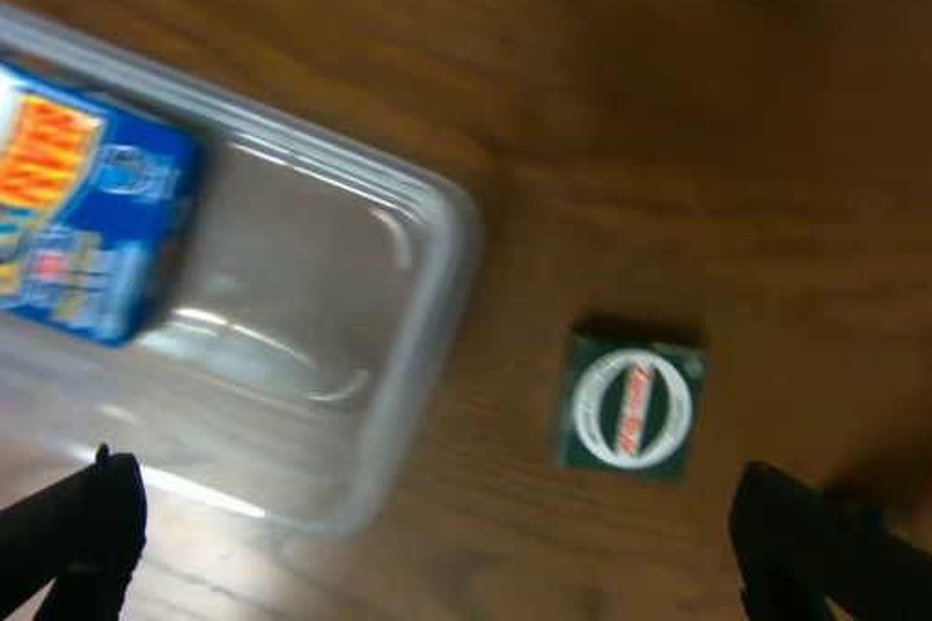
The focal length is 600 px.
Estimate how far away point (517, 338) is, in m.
0.303
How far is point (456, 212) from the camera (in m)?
0.296
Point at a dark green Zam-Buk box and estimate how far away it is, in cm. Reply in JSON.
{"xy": [635, 364], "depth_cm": 27.9}
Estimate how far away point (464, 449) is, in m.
0.306
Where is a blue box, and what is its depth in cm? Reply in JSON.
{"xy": [26, 182], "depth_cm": 25.9}
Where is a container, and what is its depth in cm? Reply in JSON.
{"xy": [263, 394], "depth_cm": 30.0}
